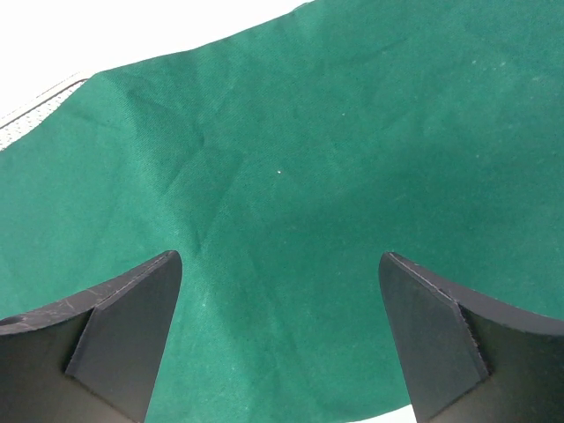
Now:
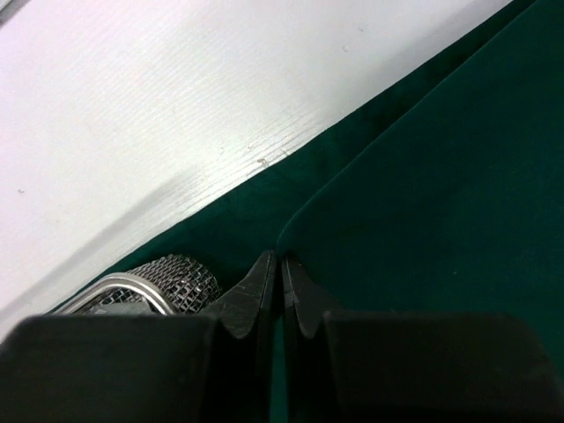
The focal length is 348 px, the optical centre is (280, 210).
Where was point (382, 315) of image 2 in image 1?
on the gripper
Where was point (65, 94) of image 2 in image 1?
out of view
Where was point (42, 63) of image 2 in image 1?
out of view
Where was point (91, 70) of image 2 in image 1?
out of view
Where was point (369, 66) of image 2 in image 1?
out of view
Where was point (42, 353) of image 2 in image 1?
on the gripper
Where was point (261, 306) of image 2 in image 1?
on the gripper
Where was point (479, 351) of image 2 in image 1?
on the gripper
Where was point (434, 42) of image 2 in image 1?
out of view
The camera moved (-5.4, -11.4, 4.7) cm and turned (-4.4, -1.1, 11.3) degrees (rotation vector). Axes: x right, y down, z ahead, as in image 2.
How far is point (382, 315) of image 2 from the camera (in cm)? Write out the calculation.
In image 1: it moves with the camera, so can't triangulate
Estimated depth: about 3.3 cm
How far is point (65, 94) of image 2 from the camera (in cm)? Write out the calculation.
In image 1: out of view, so can't triangulate
Estimated depth: about 22.3 cm
